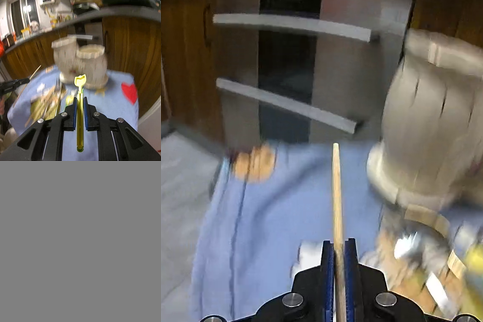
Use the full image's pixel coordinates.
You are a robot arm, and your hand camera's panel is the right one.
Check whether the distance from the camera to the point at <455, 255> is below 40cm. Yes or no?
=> Yes.
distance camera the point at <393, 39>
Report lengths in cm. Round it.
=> Roughly 47cm.
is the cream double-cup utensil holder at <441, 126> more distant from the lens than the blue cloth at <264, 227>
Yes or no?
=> No.
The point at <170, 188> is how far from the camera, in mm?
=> I'd estimate 922mm.
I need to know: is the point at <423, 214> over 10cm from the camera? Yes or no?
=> Yes.
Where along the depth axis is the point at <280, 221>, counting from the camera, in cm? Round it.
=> Approximately 22cm.
